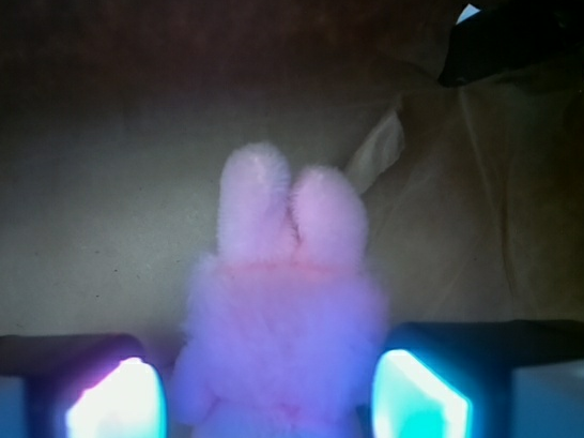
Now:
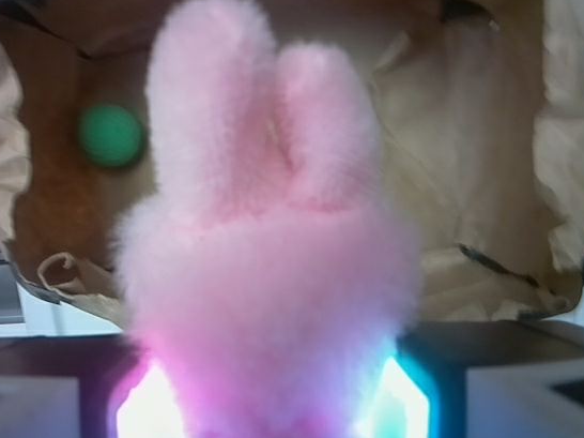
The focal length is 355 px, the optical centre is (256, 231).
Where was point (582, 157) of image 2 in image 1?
out of view
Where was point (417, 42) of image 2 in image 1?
[405, 131]
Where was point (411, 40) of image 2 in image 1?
[390, 128]
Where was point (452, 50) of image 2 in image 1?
[488, 143]
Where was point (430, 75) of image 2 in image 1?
[447, 203]
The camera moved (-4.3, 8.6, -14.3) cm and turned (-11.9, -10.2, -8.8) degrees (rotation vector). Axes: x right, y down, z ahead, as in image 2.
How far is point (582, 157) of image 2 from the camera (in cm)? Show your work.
In image 1: out of view, so can't triangulate
Depth by eye ≈ 11.6 cm
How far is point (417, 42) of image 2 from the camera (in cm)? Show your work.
In image 1: (405, 131)
Lens distortion: too large to triangulate
Depth by eye ≈ 22.3 cm
